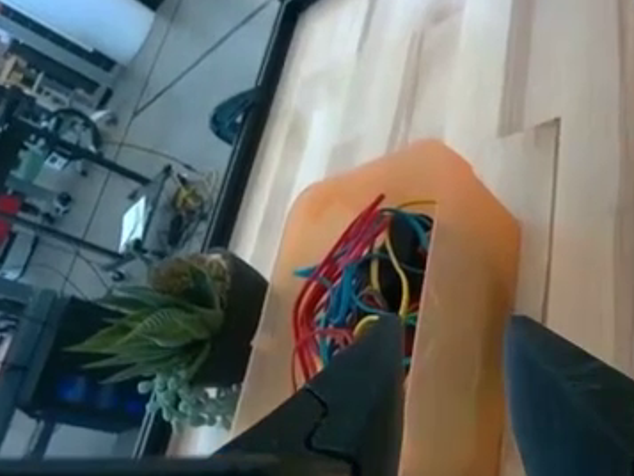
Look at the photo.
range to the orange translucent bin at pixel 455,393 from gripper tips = 5.3 inches
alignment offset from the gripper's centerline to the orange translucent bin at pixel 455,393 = right 0.4 inches, down 3.4 inches
